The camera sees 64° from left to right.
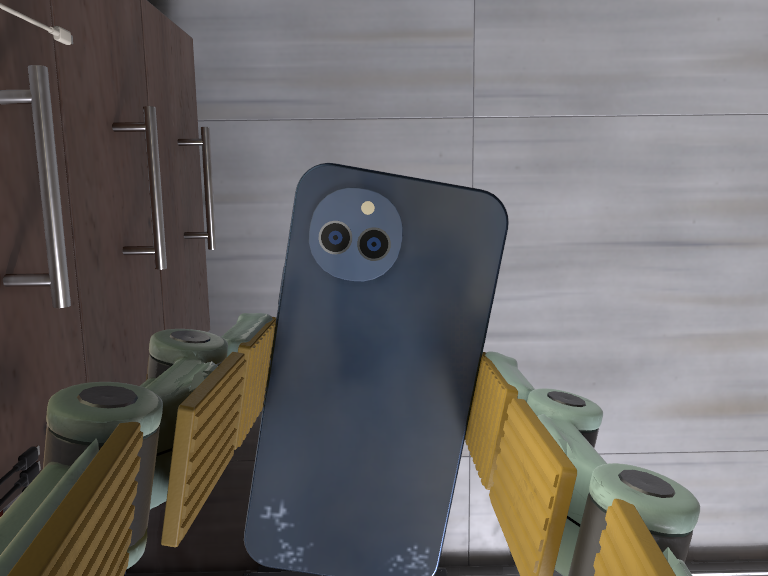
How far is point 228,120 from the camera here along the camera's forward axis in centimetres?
103.5

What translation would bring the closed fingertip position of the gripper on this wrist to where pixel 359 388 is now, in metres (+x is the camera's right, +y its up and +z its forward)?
(-0.004, 0.001, 0.016)

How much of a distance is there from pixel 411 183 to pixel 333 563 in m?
0.14

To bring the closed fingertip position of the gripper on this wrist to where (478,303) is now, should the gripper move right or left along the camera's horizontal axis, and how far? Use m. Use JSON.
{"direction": "right", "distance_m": 0.036}

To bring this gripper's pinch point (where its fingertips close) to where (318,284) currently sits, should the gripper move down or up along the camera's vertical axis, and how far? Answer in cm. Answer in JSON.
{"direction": "up", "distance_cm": 3.7}

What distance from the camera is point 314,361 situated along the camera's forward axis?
21.2cm

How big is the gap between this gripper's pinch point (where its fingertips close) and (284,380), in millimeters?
35

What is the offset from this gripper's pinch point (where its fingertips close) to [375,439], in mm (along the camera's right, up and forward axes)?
(1, -18, 19)

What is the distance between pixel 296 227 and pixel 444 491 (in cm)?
10.8

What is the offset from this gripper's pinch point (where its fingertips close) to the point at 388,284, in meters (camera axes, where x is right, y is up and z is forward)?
(0.006, 0.037, 0.011)

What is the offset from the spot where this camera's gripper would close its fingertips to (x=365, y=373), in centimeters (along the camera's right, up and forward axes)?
(-0.2, 0.6, 1.6)

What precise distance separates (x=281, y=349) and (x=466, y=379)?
6.5cm

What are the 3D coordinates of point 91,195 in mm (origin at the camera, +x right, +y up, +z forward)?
(-277, 88, 579)

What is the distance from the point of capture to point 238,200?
105.6 cm

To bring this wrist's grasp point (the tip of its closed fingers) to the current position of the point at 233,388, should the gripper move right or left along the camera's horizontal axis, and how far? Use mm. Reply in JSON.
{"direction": "left", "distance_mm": 35}

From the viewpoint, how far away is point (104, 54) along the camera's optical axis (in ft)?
2.01

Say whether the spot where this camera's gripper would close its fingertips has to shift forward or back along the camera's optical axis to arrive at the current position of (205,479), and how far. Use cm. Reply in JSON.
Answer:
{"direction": "back", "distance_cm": 5.3}

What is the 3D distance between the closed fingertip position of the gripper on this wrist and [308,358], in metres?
0.03

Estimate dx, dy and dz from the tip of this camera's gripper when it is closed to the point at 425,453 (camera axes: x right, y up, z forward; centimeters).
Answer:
(1.9, -2.3, 2.1)

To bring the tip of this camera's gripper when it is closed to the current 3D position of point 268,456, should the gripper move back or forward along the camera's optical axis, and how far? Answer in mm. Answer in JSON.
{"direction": "forward", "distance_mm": 20}
